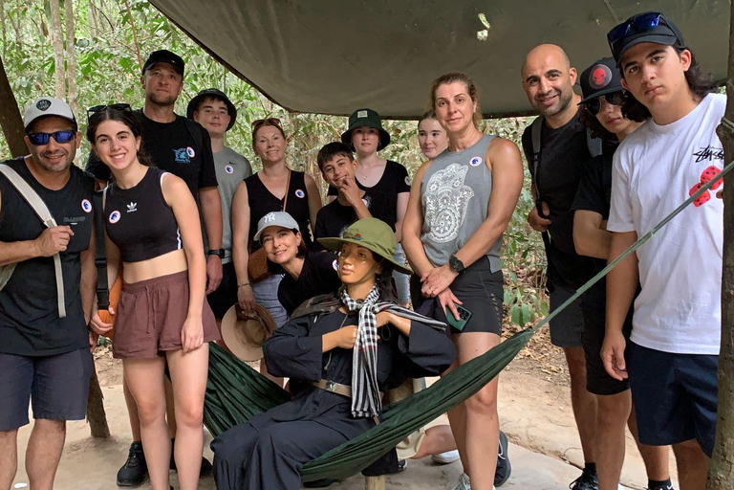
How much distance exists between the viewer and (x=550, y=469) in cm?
231

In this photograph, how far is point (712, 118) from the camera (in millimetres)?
1223

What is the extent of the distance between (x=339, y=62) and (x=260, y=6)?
0.46 meters

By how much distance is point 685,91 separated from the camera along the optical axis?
4.07 ft

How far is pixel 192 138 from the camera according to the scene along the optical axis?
2.21 metres

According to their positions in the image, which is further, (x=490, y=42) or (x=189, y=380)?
(x=490, y=42)

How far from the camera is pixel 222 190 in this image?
2.49m

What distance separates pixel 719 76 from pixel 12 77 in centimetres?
574

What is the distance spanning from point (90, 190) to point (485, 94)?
65.0 inches

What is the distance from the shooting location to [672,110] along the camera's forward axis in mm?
1257

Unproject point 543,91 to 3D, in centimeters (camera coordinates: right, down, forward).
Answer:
(51, -44, 177)

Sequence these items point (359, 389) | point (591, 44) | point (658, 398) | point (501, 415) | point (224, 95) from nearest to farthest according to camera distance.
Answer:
point (658, 398) < point (359, 389) < point (591, 44) < point (224, 95) < point (501, 415)

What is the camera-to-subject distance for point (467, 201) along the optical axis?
1.78 meters

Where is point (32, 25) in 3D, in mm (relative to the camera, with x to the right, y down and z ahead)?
(-3696, -2427, 6766)

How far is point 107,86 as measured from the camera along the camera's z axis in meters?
5.53

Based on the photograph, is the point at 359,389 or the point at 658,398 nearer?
the point at 658,398

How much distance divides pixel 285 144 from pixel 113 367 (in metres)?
2.40

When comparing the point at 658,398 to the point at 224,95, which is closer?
the point at 658,398

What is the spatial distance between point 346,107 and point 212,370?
164 centimetres

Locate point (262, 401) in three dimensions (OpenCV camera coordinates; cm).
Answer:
(-34, 51, 200)

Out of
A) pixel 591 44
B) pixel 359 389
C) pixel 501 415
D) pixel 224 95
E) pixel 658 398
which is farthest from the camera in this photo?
pixel 501 415

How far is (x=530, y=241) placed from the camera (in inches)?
186

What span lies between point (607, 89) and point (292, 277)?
115 cm
